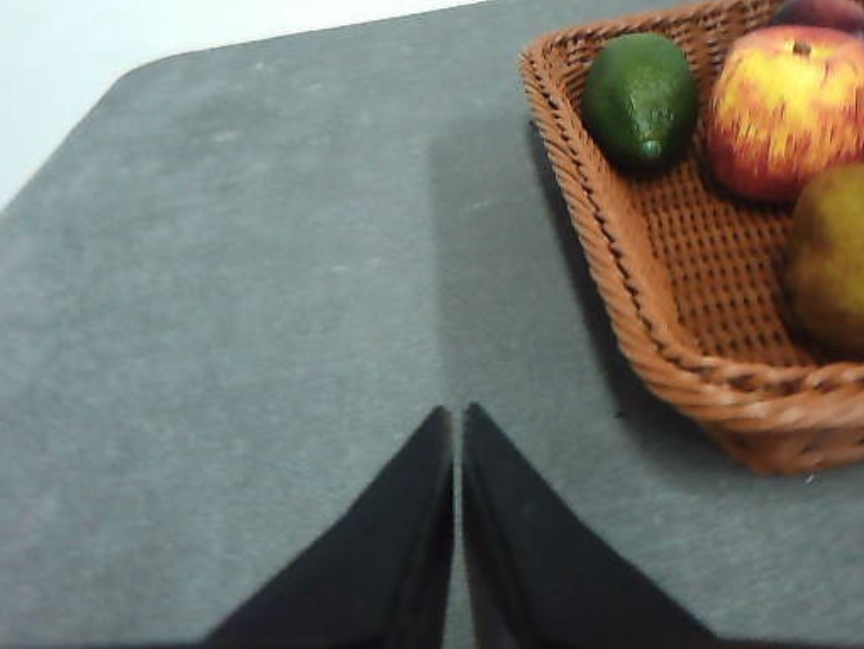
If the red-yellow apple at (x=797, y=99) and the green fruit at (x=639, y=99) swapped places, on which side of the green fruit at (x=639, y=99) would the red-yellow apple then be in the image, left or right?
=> left
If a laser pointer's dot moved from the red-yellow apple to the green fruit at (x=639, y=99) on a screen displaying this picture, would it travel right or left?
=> left
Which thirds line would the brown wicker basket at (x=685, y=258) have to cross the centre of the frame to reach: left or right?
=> left
